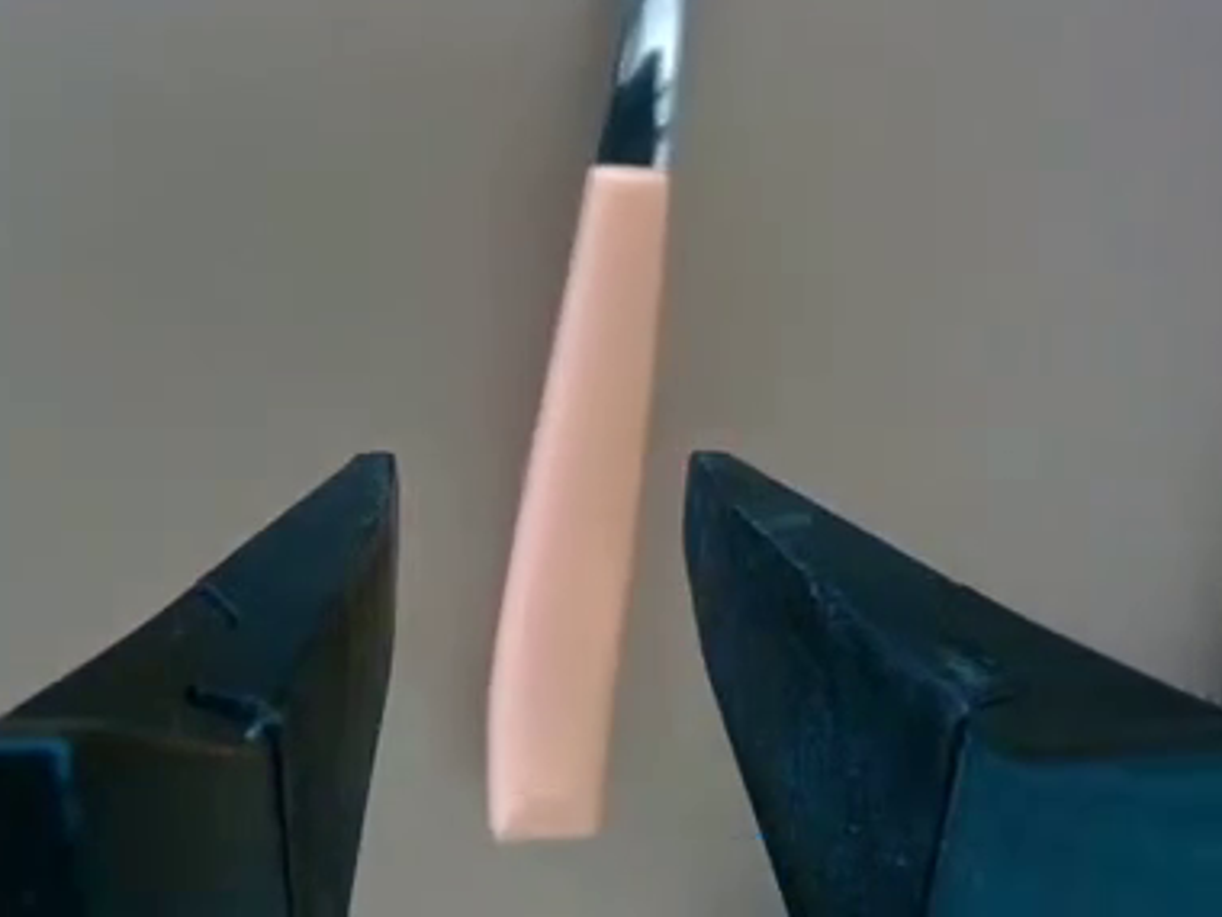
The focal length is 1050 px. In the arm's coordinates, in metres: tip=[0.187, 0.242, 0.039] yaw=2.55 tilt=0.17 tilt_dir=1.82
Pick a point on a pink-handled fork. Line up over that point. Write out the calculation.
Pink-handled fork: pixel (590, 371)
Spot straight below the gripper: (509, 334)
Gap right in the picture ~ 0.009 m
Gap up in the picture ~ 0.001 m
Picture right, in the arm's axes = (cos(yaw), sin(yaw)) = (cos(2.55), sin(2.55)) = (-0.830, 0.558)
Picture up, in the arm's axes = (-sin(yaw), cos(yaw)) = (-0.558, -0.830)
Move = gap right * picture right + gap up * picture up = 0.009 * (-0.830, 0.558) + 0.001 * (-0.558, -0.830) = (-0.008, 0.004) m
Target = tip + move = (0.187, 0.242) + (-0.008, 0.004) = (0.179, 0.246) m
Distance to move = sqrt((-0.008)**2 + 0.004**2) = 0.009 m
Lined up before the move (within 0.02 m)? 0.009 < 0.02, so yes
